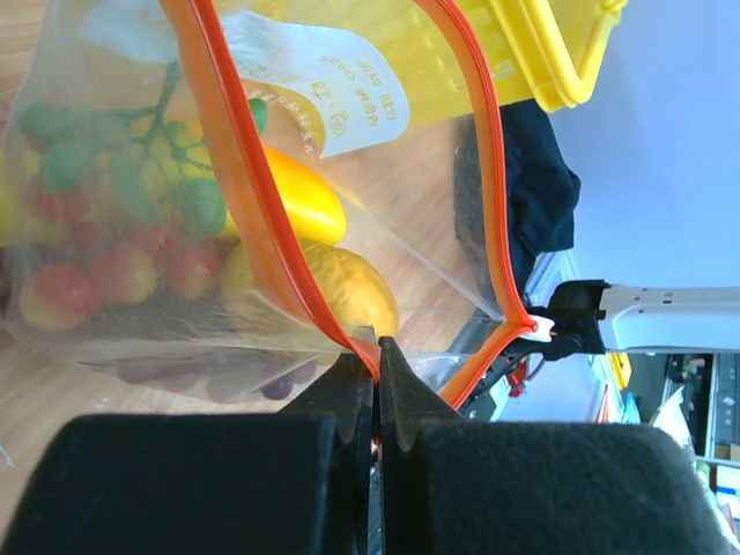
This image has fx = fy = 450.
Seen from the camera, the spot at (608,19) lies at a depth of 31.6 cm.
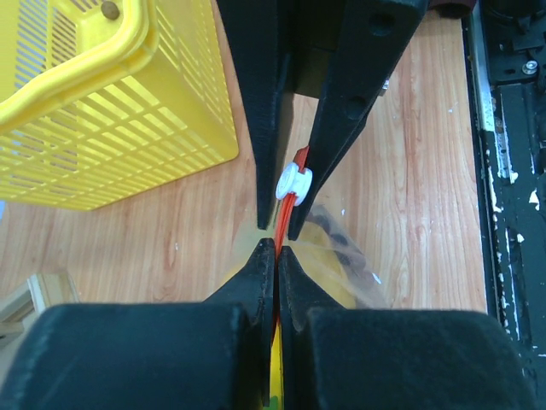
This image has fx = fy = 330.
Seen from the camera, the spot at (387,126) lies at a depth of 38.8 cm.
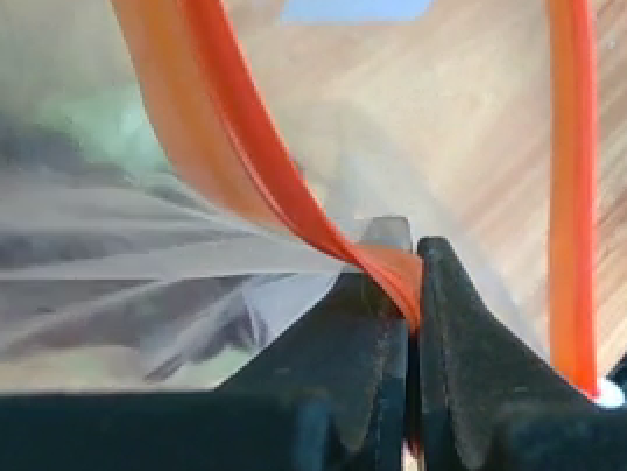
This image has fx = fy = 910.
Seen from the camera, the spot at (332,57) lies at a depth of 42.1 cm.
